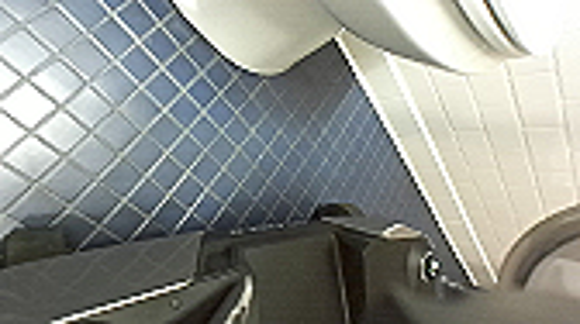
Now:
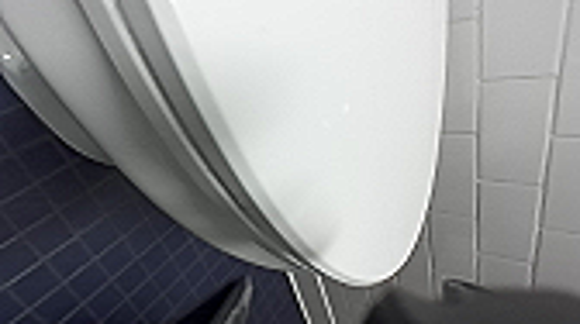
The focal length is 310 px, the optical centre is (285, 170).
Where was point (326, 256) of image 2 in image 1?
[506, 10]
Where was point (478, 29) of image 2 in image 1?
out of view
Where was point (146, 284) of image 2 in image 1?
[303, 167]
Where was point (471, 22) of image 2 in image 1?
out of view
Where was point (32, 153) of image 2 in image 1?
[212, 71]
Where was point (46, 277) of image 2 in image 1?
[243, 162]
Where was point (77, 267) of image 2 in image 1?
[258, 154]
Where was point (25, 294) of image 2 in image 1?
[236, 174]
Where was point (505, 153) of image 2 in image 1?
out of view
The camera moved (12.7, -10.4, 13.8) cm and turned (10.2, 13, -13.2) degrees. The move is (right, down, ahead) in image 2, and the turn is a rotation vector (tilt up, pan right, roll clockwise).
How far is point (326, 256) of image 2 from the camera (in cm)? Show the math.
Same point in image 1: (506, 10)
Lens distortion: small
Corrected for the turn = (506, 10) rotated by (-10.2, -13, 13.2) degrees = (424, 126)
Shift in y = 126 - 256 = -130 px
Pixels from centre = 126 - 170 = -44 px
Depth = (focal length * move down - pixels from centre * move ahead) / shift = (310 * (-10.4) - (-44) * 13.8) / (-130) = (-3224 - (-607.2)) / (-130) = -2616.8 / (-130) = 20.1 cm
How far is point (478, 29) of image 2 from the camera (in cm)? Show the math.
Same point in image 1: out of view, so can't triangulate
Depth by eye ~ 38.3 cm
